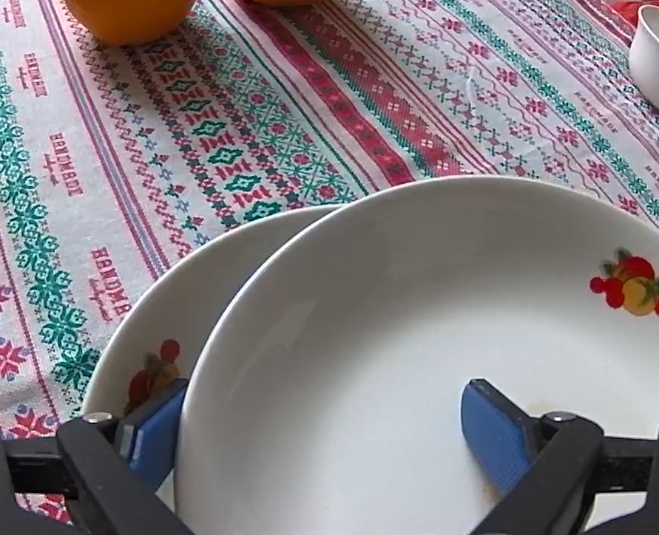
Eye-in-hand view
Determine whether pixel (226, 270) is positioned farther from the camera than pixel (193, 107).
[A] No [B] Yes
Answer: [A]
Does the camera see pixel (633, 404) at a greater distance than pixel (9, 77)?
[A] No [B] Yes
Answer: [A]
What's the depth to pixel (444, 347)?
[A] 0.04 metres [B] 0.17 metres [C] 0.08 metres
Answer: [B]
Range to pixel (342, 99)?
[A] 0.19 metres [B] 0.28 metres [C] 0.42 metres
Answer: [B]
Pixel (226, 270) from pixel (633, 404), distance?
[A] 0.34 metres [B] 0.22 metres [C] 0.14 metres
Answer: [C]
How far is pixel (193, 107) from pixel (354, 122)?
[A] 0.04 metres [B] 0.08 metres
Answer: [B]
